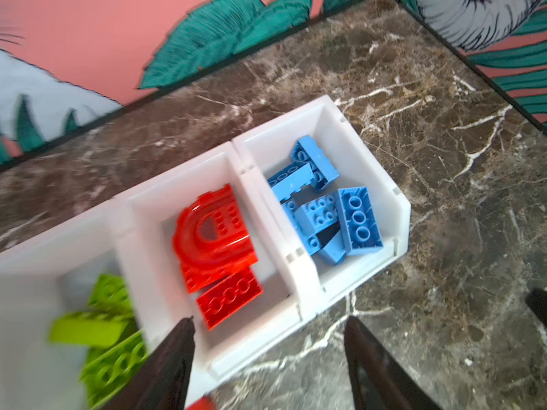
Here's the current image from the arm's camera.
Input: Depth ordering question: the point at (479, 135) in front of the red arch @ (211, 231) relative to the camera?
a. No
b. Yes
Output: a.
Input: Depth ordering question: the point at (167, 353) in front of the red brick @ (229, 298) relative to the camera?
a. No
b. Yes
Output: b.
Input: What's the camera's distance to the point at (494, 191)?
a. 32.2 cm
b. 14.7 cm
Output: a.
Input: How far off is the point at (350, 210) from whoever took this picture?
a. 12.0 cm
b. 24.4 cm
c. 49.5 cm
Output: b.
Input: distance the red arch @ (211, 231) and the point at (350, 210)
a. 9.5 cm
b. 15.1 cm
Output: b.
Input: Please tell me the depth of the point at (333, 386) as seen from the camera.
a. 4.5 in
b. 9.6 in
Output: b.
